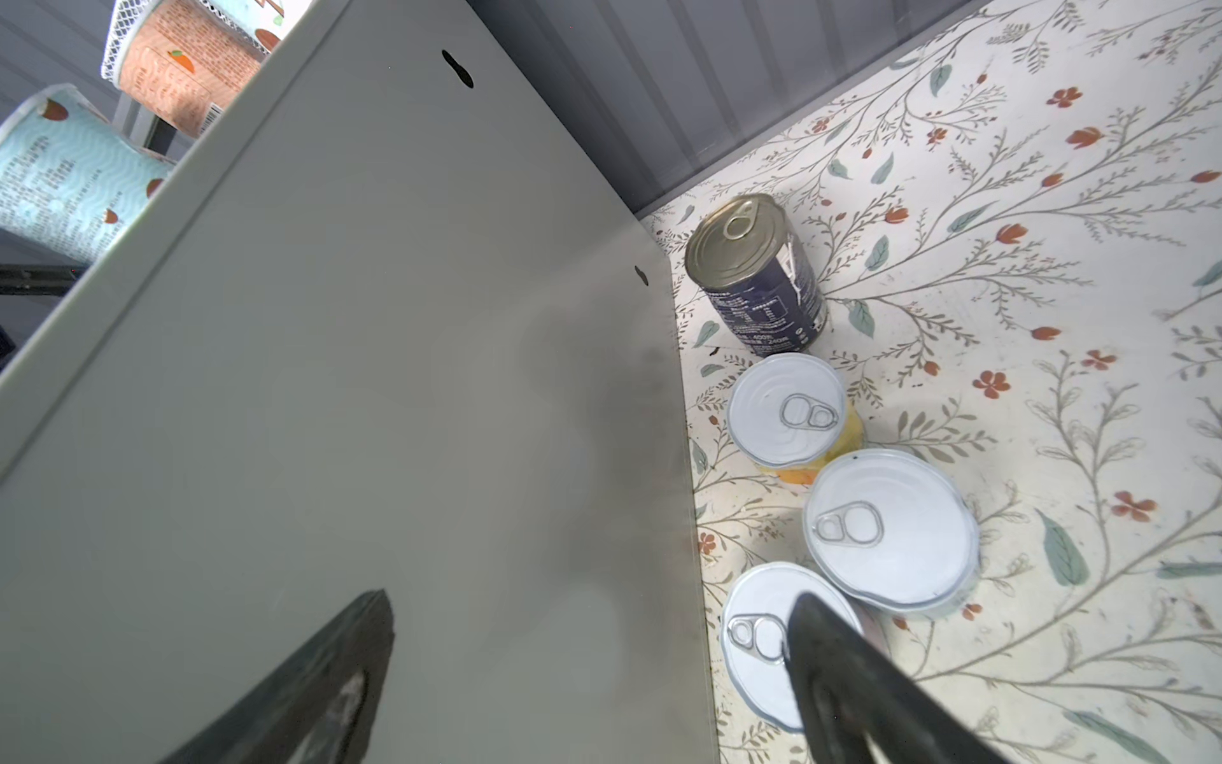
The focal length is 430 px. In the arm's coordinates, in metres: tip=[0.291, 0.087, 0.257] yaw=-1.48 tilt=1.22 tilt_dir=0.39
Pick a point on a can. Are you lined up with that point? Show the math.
Can: pixel (744, 258)
Spot straight below the gripper: (845, 676)
Gap right in the image ≈ 0.034 m (measured parallel to the ground, though from here the point appears left of the landing spot)
Gap up in the image ≈ 0.217 m
Image right, in the arm's axes = (cos(yaw), sin(yaw)) = (cos(-1.48), sin(-1.48)) = (0.091, -0.996)
Image up, in the arm's axes = (-sin(yaw), cos(yaw)) = (0.996, 0.091)
Move = gap right × image right + gap up × image up = 0.034 × (0.091, -0.996) + 0.217 × (0.996, 0.091) = (0.219, -0.014) m
Target = tip + move = (0.291, 0.087) + (0.219, -0.014) = (0.510, 0.073) m
Length of the move = √(0.219² + (-0.014)²) = 0.219 m
Lined up (within 0.02 m)? 0.219 ≥ 0.02, so no
